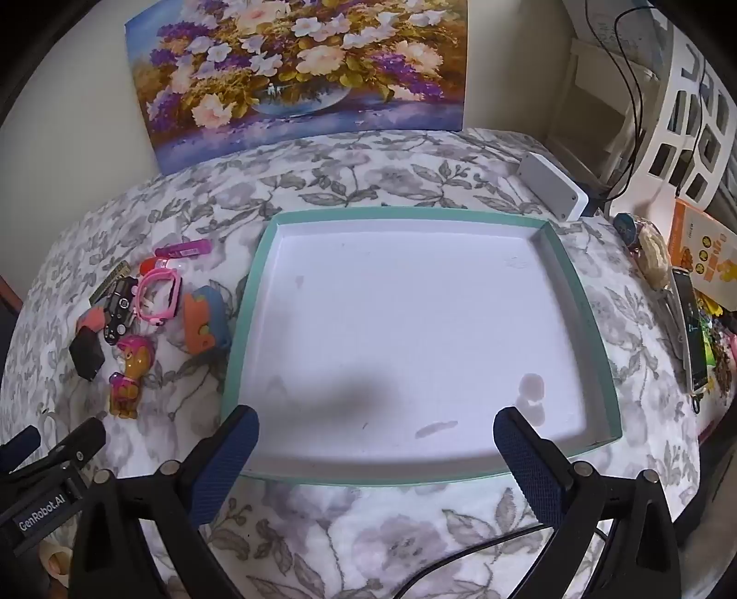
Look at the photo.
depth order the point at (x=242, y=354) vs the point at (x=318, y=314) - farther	the point at (x=318, y=314)
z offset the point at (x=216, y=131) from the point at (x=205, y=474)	299 mm
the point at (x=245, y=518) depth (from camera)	154 mm
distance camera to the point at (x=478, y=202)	308 mm
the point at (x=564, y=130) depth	422 mm
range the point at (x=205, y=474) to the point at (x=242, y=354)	141 mm
